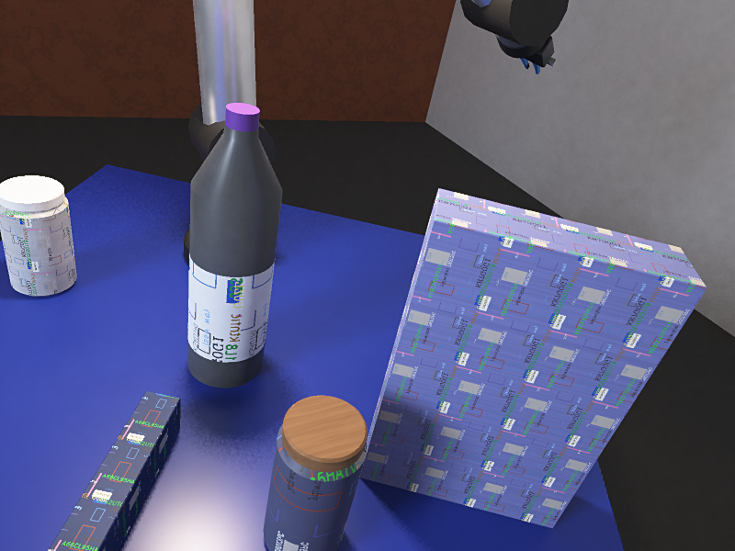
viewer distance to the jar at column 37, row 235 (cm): 65
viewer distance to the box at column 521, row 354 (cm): 46
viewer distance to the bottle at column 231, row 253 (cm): 54
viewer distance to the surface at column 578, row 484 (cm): 52
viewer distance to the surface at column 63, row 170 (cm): 247
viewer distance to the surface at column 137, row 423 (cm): 52
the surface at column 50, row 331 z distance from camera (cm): 66
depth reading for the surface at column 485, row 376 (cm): 47
